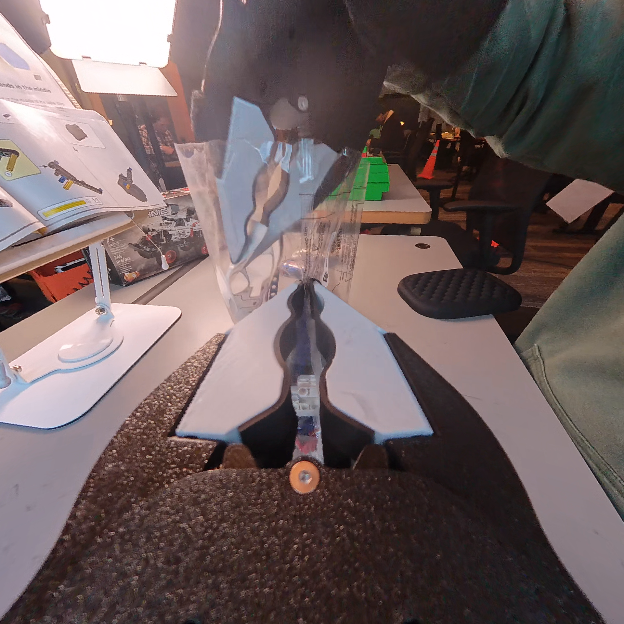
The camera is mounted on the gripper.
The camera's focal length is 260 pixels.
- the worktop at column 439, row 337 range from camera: 14.4 inches
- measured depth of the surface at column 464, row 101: 8.8 inches
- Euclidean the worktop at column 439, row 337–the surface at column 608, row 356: 6.2 inches
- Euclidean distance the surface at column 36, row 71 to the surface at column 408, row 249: 26.0 inches
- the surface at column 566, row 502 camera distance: 8.0 inches
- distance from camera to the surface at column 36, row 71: 12.2 inches
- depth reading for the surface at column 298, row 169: 5.3 inches
